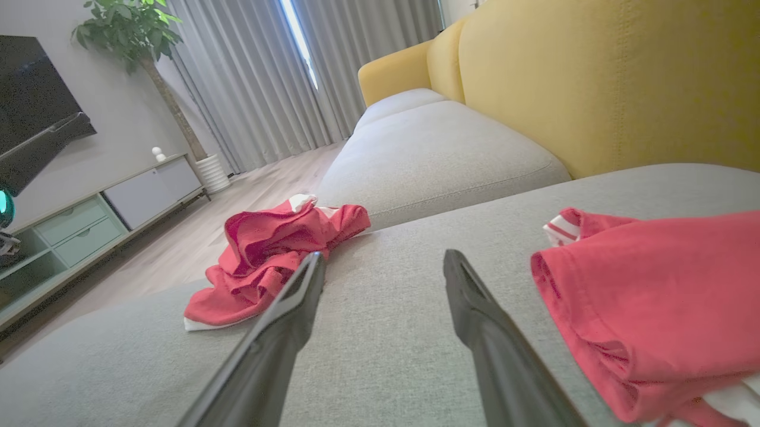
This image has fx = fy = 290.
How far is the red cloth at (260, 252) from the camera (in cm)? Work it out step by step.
Real size ≈ 17.2 cm
Opposite edges: (184, 314), (317, 207)
Size in the image = √((317 − 184)² + (314 − 207)²) = 171 px
Depth = focal length × real size / size in the image = 290 × 17.2 / 171 = 29.2 cm
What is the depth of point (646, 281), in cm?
16.6
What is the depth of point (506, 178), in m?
0.510
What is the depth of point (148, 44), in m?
2.506
